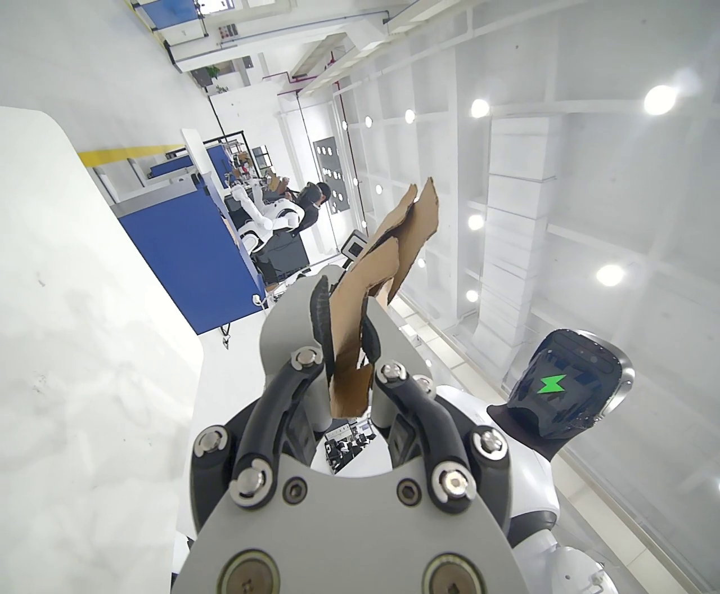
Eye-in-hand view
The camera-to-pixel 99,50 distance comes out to 215.8 cm.
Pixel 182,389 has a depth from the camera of 56.3 cm.
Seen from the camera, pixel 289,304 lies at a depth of 11.3 cm.
